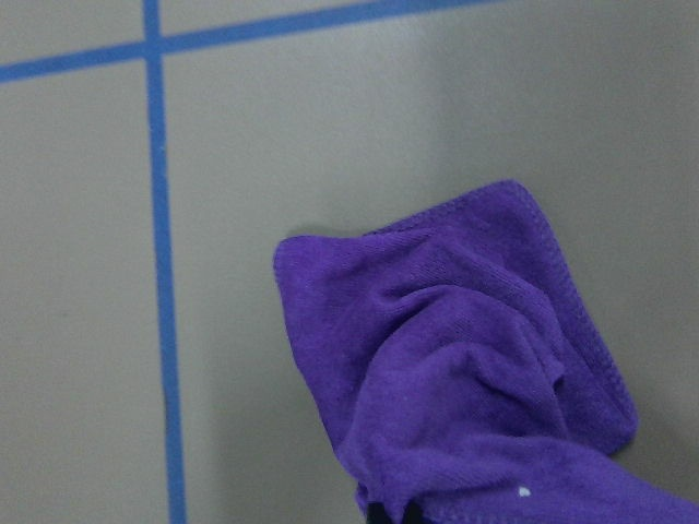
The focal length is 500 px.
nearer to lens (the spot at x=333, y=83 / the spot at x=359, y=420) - the spot at x=359, y=420
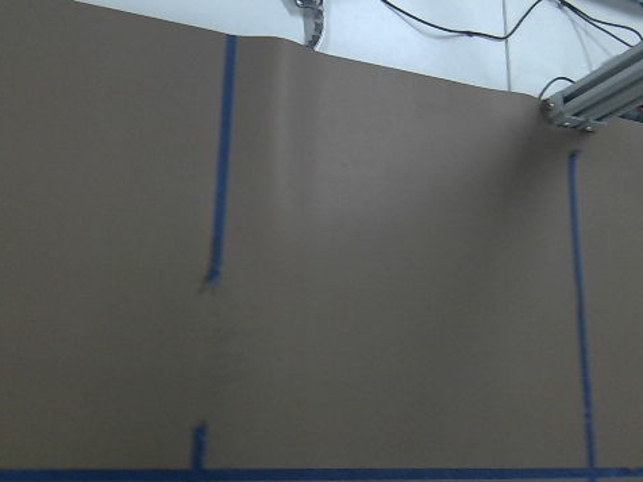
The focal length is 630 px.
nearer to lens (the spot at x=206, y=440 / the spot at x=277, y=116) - the spot at x=206, y=440
